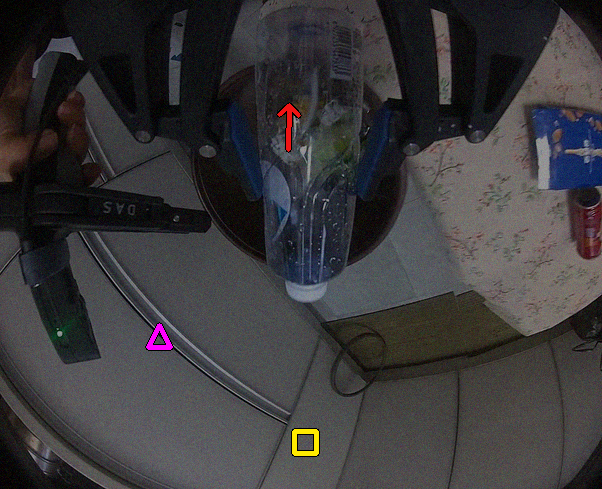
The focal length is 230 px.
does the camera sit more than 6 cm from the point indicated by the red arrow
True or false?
true
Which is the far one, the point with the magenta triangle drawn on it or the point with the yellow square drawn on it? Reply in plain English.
Of the point with the magenta triangle drawn on it and the point with the yellow square drawn on it, the one sitting further away is the point with the yellow square drawn on it.
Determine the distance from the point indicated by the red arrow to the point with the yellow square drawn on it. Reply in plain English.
The vector from the point indicated by the red arrow to the point with the yellow square drawn on it has a length of 76.1 cm.
